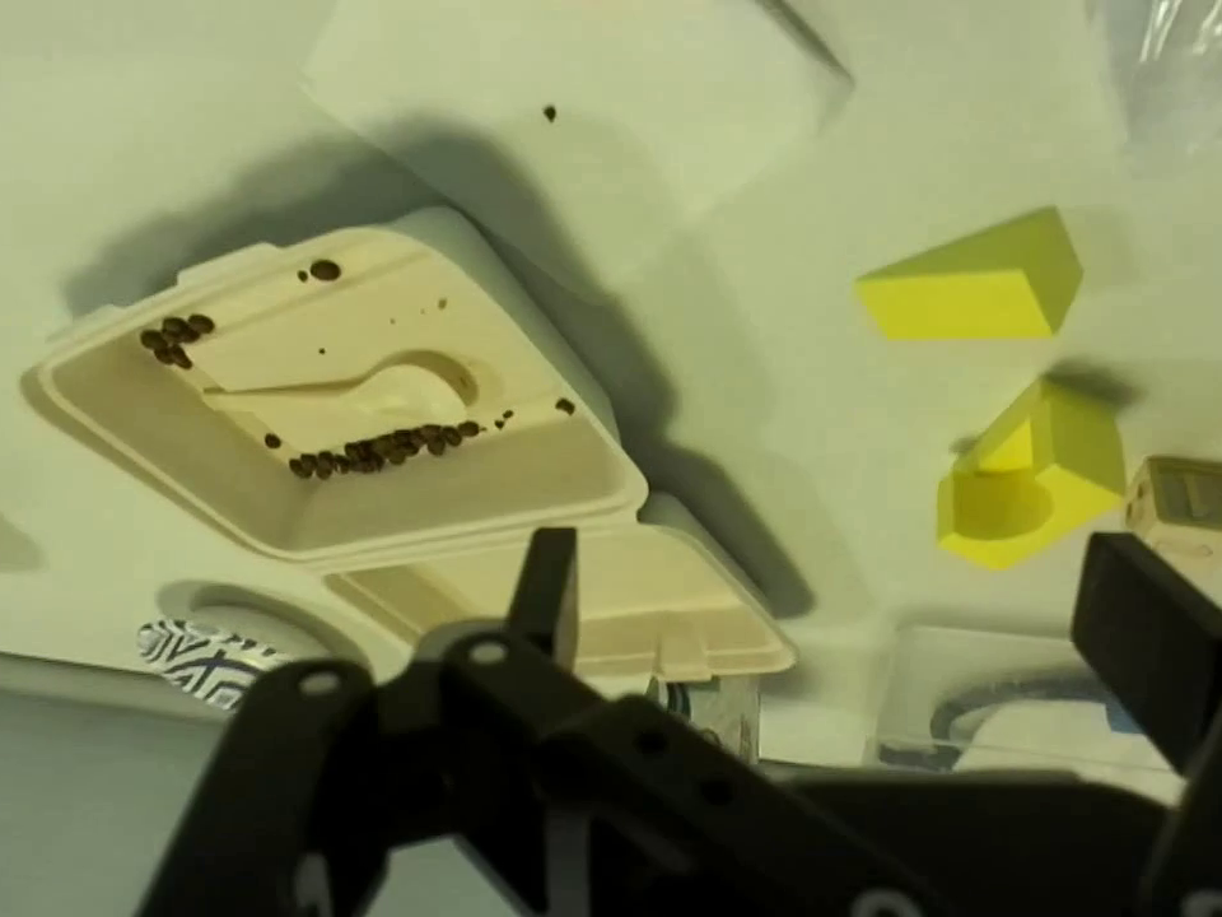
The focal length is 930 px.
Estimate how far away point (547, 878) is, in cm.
10.0
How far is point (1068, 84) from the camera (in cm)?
24.5
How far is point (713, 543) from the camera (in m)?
0.42
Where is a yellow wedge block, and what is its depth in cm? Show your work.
Position in the image: (984, 288)
Opposite edges: (882, 332), (1078, 259)
Apparent size = √((1078 − 882)² + (332 − 259)²) = 209 px
Actual size ≈ 6.4 cm
Depth = focal length × actual size / apparent size = 930 × 6.4 / 209 = 28.5 cm
